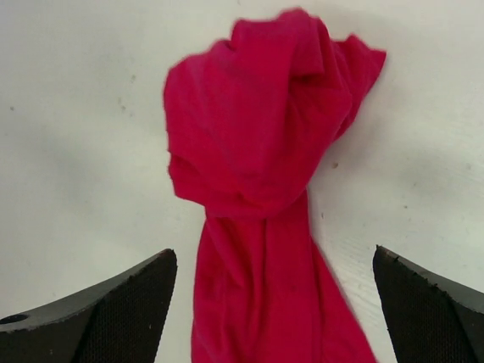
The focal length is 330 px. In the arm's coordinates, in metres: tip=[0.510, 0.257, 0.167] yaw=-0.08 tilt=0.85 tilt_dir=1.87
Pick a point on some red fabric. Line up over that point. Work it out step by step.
Red fabric: pixel (257, 106)
Going straight down, the gripper lands at: (347, 212)
Offset right in the picture ≈ -0.042 m
Offset up in the picture ≈ 0.079 m
Picture right, in the arm's axes = (cos(yaw), sin(yaw)) = (cos(-0.08), sin(-0.08)) = (0.997, -0.080)
Picture up, in the arm's axes = (-sin(yaw), cos(yaw)) = (0.080, 0.997)
Move = offset right × picture right + offset up × picture up = -0.042 × (0.997, -0.080) + 0.079 × (0.080, 0.997) = (-0.036, 0.082) m
Goal = tip + move = (0.510, 0.257) + (-0.036, 0.082) = (0.474, 0.339) m
Length of the move = √((-0.036)² + 0.082²) = 0.090 m
Lined up before the move (within 0.02 m)? 0.090 ≥ 0.02, so no
